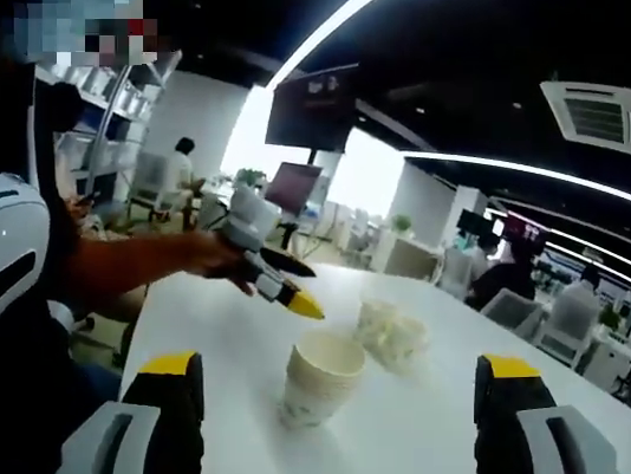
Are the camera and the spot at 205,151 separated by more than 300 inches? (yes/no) No.
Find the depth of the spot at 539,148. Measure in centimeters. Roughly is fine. 238 centimeters.
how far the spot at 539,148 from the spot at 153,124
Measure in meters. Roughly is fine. 6.57 meters.
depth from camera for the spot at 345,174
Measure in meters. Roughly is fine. 5.60 meters.
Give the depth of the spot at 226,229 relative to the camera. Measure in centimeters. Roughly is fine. 33 centimeters.
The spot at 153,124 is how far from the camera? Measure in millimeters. 3708 millimeters.
